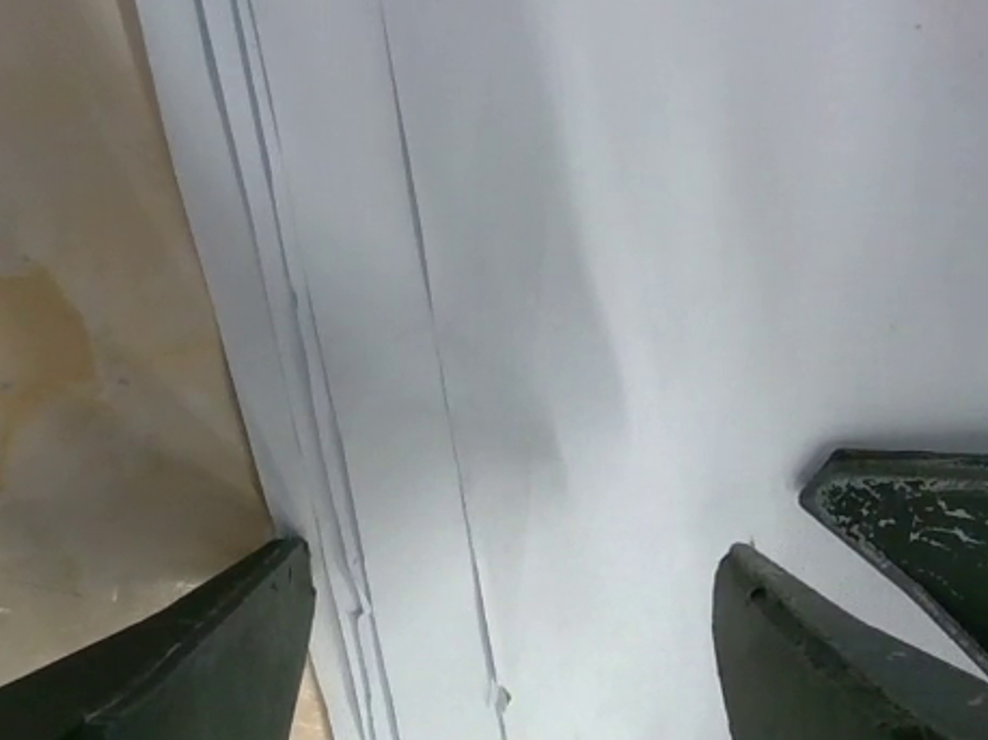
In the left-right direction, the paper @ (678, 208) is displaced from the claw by 3 cm right.
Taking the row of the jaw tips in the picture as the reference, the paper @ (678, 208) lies above it.
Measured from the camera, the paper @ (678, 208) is 15 cm away.
